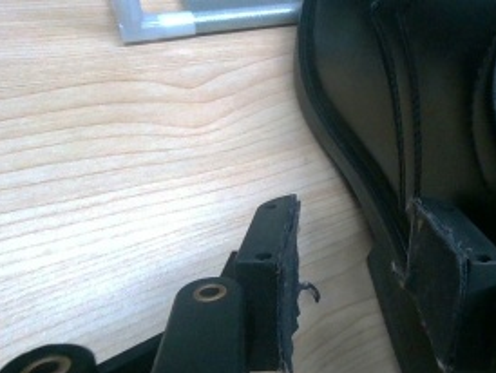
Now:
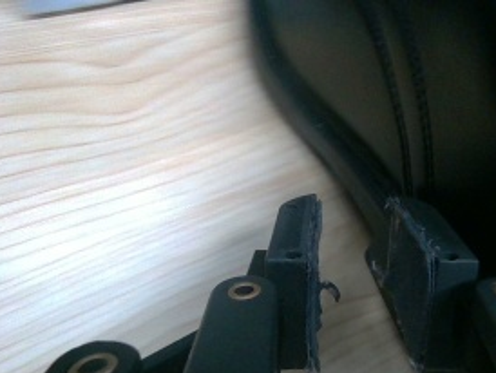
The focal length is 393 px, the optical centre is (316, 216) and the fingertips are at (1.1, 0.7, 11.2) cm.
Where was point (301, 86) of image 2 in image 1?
[330, 110]
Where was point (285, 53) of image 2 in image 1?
[323, 83]
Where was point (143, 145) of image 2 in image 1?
[213, 155]
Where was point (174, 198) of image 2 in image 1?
[229, 201]
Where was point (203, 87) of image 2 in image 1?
[263, 110]
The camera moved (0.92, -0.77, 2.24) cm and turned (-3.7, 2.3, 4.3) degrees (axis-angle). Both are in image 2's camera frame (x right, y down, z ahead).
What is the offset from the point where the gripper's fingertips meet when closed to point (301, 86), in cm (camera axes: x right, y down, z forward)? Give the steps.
Match in image 1: (330, 110)
Lens distortion: small
Without the rotation = (330, 110) rotated by (3.7, -2.3, -4.3) degrees = (305, 82)
Parallax in x = 305 - 301 = 4 px, too small to triangulate
Estimated depth ≈ 14.4 cm
Right of the camera = (x - centre x) * depth / focal length = (301 - 316) * 14.4 / 393 = -0.5 cm
Down from the camera = (y - centre y) * depth / focal length = (86 - 216) * 14.4 / 393 = -4.8 cm
Offset = (right, down, depth) - fingertips = (-0.5, -4.8, 14.4) - (1.1, 0.7, 11.2) = (-1.6, -5.5, 3.2) cm
Between the fingers? no
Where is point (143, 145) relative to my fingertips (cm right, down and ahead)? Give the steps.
Match in image 1: (213, 155)
Lens distortion: small
Without the rotation = (213, 155) rotated by (3.7, -2.3, -4.3) degrees = (189, 137)
Parallax in x = 189 - 143 = 46 px
Pixels from centre = 189 - 316 = -127 px
Depth = (focal length * move right - pixels from centre * move ahead) / parallax = (393 * 0.92 - (-127) * 2.24) / 46 = (361.56 - (-284.48)) / 46 = 646.04 / 46 = 14.0 cm
Right of the camera = (x - centre x) * depth / focal length = (143 - 316) * 14.0 / 393 = -6.2 cm
Down from the camera = (y - centre y) * depth / focal length = (145 - 216) * 14.0 / 393 = -2.5 cm
Offset = (right, down, depth) - fingertips = (-6.2, -2.5, 14.0) - (1.1, 0.7, 11.2) = (-7.3, -3.2, 2.8) cm
Between the fingers? no
